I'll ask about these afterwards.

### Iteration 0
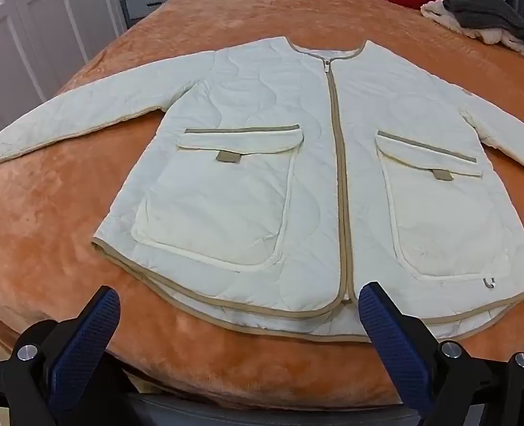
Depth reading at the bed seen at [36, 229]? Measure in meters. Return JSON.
{"value_m": 0.299}
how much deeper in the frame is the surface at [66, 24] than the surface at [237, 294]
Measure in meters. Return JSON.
{"value_m": 0.781}
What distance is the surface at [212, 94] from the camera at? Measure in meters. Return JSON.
{"value_m": 0.439}

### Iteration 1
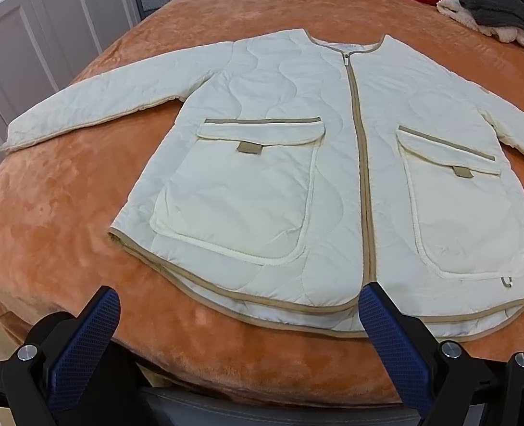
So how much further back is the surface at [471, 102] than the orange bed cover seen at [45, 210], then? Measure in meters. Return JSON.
{"value_m": 0.077}
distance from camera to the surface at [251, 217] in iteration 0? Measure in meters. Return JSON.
{"value_m": 0.287}
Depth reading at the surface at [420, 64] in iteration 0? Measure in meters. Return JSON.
{"value_m": 0.576}
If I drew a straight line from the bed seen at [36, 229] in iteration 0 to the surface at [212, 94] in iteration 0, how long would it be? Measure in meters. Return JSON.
{"value_m": 0.327}
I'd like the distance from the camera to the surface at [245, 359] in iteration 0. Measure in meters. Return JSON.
{"value_m": 0.233}
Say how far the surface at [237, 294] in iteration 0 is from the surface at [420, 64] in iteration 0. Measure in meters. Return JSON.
{"value_m": 0.670}
